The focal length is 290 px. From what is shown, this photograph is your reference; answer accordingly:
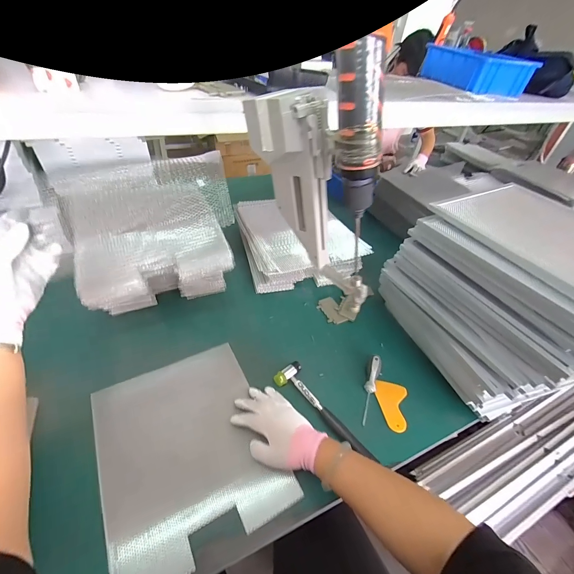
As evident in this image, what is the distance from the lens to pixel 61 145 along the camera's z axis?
2.386 feet

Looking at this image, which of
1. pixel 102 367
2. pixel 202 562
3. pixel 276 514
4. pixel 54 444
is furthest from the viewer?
pixel 102 367

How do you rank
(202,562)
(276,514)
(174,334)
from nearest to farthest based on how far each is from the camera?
(202,562) → (276,514) → (174,334)

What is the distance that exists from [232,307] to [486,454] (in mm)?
796

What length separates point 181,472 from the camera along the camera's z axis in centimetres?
48.2

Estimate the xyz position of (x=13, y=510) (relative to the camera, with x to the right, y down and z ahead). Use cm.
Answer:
(-24.8, 20.3, 26.6)

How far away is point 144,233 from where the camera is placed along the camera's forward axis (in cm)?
60.7

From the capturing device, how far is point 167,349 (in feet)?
2.287

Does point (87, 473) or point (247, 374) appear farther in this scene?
point (247, 374)

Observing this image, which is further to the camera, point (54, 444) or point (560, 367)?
point (54, 444)

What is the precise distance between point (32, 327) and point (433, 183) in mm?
1367

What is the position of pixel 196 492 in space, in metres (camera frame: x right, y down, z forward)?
(-0.143, 0.325, 0.464)

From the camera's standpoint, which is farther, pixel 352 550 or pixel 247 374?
pixel 247 374

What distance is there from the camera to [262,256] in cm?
75.1

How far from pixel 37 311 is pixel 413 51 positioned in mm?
1760

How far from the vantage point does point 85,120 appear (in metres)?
0.414

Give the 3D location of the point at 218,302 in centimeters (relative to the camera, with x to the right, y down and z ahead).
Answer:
(-17.8, 4.1, 76.9)

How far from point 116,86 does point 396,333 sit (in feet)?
2.420

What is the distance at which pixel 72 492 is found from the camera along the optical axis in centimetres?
49.5

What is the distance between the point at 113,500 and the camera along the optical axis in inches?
17.29

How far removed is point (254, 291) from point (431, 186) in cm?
91.1

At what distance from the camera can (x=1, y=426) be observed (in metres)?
0.281

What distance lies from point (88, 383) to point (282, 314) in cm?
43.6
